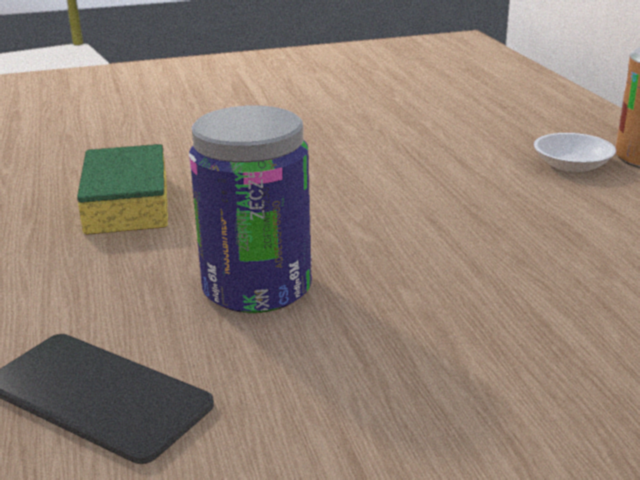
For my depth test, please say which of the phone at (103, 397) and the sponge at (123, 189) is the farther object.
The sponge
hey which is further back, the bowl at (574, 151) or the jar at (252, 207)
The bowl
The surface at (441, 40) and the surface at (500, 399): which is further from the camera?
The surface at (441, 40)
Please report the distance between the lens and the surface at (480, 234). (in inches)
Approx. 29 inches
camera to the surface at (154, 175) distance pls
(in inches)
Approx. 30 inches
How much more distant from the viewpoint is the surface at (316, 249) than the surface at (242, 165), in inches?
Approx. 6 inches
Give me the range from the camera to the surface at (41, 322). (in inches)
Approx. 25 inches
